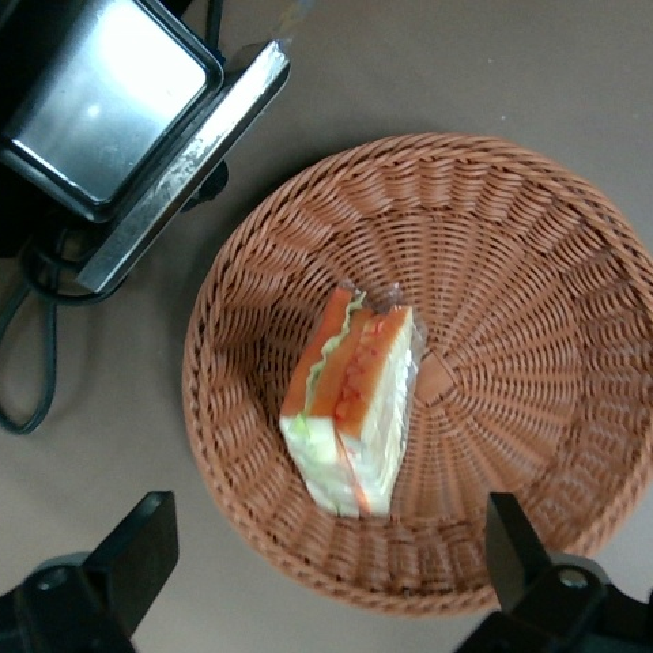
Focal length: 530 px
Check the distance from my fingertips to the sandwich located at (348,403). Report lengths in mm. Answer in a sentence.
Measured at the fingertips, my distance to the sandwich located at (348,403) is 80 millimetres.
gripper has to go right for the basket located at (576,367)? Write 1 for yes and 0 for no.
1
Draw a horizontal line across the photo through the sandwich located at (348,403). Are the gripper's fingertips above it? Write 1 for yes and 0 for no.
0.
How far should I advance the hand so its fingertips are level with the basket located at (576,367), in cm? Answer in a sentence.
Projected onto the approach axis, the distance from the fingertips to the basket located at (576,367) comes to 19 centimetres.
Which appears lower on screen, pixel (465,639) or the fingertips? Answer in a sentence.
Pixel (465,639) is lower in the picture.
